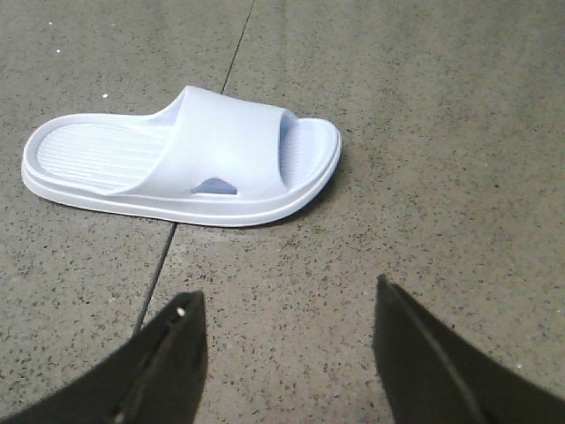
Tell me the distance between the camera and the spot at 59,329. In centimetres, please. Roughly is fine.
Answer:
26 centimetres
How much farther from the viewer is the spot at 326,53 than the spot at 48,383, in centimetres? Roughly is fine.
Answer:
23 centimetres
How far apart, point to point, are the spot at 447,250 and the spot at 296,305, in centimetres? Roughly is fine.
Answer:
11 centimetres
